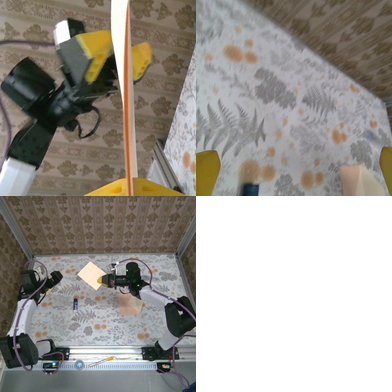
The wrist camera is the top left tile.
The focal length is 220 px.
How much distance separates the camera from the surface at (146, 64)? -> ~34.7 centimeters
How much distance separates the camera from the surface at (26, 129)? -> ~37.6 centimeters
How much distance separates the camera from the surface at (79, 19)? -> ~62.2 centimeters
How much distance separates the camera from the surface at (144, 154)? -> ~76.4 centimeters
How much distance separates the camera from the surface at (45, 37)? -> ~63.8 centimeters
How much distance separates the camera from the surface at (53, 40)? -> ~64.0 centimeters
